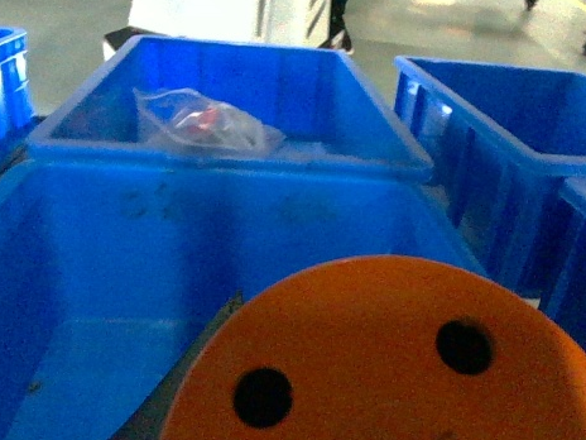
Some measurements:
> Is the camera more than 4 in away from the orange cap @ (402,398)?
no
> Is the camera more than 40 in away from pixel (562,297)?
no
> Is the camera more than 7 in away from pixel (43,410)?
yes
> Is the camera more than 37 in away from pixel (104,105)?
no
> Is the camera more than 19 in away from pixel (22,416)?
no
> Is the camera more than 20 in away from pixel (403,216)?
no
